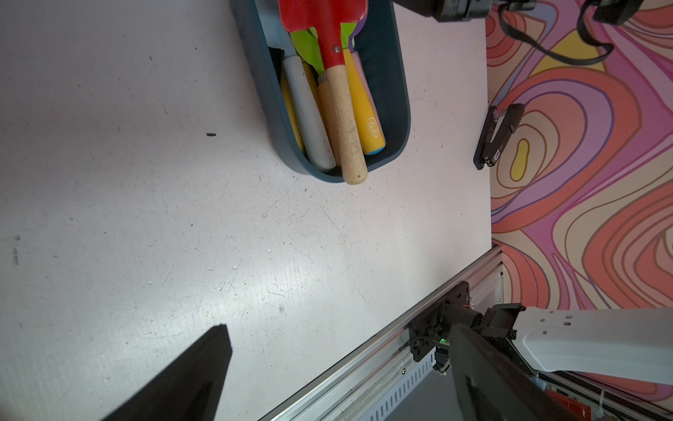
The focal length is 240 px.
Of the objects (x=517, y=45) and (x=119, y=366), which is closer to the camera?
(x=119, y=366)

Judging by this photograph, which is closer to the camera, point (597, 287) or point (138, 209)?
point (138, 209)

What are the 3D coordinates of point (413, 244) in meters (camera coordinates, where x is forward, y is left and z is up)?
(0.403, -0.130, -0.059)

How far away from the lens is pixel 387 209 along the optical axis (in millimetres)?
362

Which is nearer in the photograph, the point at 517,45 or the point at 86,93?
the point at 86,93

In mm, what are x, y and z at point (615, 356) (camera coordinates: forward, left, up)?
(251, -297, -150)

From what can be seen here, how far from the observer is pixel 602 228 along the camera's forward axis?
480 mm

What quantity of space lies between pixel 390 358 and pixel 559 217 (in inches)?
19.24

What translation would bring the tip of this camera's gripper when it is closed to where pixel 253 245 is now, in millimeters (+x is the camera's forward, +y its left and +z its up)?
(146, 87, 13)

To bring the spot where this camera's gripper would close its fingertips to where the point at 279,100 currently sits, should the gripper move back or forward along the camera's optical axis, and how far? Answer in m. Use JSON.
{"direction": "forward", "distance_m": 0.089}

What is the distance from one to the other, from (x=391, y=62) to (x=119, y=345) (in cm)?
35.9

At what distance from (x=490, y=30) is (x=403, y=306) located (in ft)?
2.118

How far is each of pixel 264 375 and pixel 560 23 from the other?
30.66 inches

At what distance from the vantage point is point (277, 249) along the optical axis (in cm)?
25.8

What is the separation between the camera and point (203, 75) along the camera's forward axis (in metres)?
0.208

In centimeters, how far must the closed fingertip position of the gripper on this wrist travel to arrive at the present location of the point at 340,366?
27.1

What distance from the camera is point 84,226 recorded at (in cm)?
16.8

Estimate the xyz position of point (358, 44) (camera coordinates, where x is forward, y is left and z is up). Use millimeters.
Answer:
(297, -26, 192)

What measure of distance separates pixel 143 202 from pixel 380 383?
38.2 centimetres

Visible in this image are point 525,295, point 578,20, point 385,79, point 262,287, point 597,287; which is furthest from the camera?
point 525,295

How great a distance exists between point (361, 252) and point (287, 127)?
0.200 metres

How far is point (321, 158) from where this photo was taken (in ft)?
0.734

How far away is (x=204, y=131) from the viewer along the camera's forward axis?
0.693 ft

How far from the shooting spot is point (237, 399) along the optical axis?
24.0 centimetres

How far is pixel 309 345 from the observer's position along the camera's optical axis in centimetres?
28.9

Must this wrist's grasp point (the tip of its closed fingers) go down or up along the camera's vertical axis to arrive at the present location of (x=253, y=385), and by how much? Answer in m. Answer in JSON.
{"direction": "down", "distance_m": 0.127}

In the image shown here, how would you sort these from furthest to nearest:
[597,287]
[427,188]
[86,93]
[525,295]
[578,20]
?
[525,295] → [597,287] → [578,20] → [427,188] → [86,93]
